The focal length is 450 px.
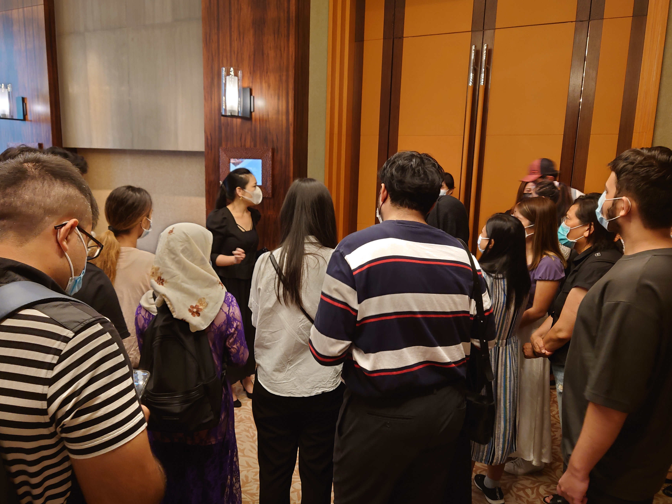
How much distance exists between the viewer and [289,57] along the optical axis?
419 centimetres

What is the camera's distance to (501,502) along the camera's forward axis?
2503mm

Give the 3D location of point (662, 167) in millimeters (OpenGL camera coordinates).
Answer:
(1001, 260, -1398)

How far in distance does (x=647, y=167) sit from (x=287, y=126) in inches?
133

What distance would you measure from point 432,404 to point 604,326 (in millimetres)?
578

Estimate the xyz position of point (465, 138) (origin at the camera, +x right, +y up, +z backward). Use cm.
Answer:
(122, 107, -425)

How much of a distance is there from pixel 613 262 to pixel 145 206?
87.7 inches

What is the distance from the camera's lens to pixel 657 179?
1398 mm

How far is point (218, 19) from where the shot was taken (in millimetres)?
4439

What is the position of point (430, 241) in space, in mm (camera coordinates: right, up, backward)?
(310, 34, -1471)

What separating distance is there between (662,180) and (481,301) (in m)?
0.65

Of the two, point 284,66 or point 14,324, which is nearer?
point 14,324

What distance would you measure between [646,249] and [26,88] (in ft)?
22.1

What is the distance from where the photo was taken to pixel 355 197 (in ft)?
15.7

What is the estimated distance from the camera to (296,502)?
8.04ft

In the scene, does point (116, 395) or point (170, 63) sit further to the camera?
point (170, 63)

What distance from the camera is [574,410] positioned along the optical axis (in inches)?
60.6

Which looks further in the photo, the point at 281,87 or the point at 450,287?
the point at 281,87

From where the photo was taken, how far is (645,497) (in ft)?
4.73

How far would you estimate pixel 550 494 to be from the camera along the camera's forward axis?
2.59 m

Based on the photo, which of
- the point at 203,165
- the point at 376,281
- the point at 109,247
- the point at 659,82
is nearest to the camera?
the point at 376,281

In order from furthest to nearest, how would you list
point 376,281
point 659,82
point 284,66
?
point 284,66 → point 659,82 → point 376,281

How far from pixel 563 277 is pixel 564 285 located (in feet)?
0.76
